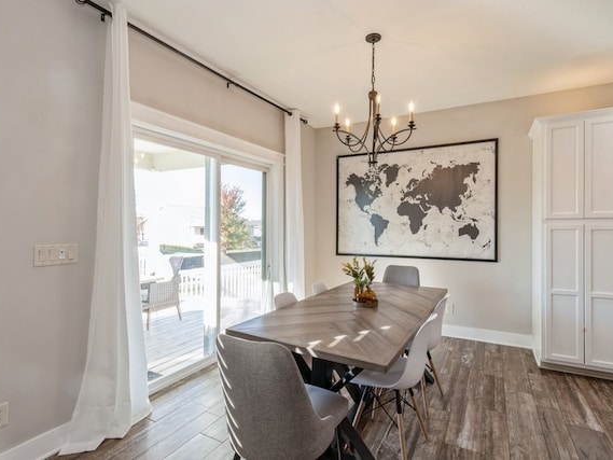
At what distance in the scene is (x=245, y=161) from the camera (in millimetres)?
3626

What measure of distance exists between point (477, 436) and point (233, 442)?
1.58 metres

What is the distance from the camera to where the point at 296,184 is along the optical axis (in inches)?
157

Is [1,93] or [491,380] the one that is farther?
[491,380]

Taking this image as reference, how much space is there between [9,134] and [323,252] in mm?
3618

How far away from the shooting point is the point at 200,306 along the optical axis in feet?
10.4

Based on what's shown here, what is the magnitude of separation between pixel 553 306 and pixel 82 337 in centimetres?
382

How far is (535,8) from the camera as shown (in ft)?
6.95

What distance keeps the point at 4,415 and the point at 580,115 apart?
463cm

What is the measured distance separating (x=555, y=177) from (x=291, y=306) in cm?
268

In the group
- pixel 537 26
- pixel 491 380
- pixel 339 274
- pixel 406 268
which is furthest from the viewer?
pixel 339 274

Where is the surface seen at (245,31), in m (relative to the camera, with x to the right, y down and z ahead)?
(-0.46, -1.49, 2.45)

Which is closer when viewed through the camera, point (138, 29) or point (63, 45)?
point (63, 45)

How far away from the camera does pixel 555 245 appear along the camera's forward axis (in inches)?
116

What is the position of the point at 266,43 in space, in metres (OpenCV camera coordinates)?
(-0.32, -1.49, 2.60)

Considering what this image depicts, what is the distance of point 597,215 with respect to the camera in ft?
9.14

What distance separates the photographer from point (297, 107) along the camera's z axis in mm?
3956

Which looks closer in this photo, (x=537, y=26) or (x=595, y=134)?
(x=537, y=26)

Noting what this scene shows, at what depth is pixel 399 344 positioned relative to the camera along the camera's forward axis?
160 cm

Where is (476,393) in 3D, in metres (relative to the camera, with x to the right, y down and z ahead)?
(1.36, 1.31, 2.57)

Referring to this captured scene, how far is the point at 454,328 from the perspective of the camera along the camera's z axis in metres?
3.90

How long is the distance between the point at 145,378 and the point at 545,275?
3481 millimetres

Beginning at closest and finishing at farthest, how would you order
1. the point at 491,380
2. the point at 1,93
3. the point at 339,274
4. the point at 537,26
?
the point at 1,93, the point at 537,26, the point at 491,380, the point at 339,274
